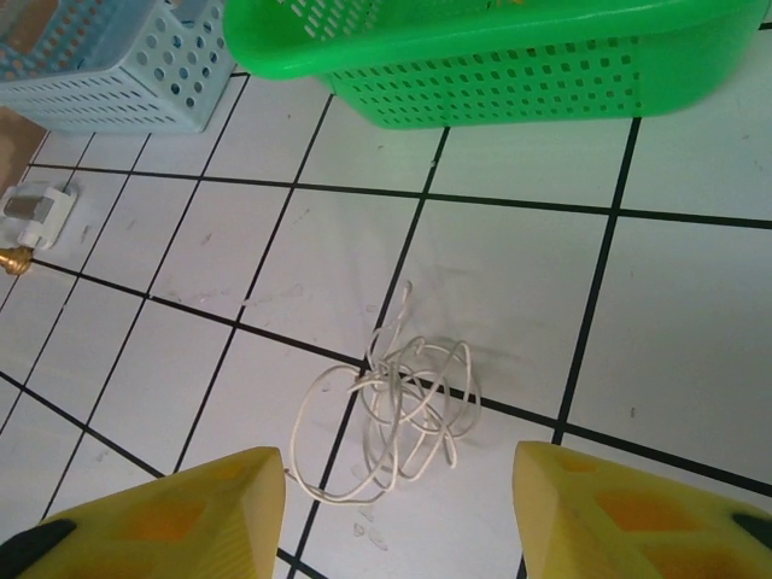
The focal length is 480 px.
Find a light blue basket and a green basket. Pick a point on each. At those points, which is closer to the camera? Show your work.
Light blue basket: pixel (133, 65), depth ~ 32.6 cm
Green basket: pixel (588, 39), depth ~ 15.1 cm
Comparison: 15.1 < 32.6
Closer to the camera: green basket
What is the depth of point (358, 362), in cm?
25.1
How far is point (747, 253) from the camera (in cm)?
18.8
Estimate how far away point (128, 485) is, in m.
0.294
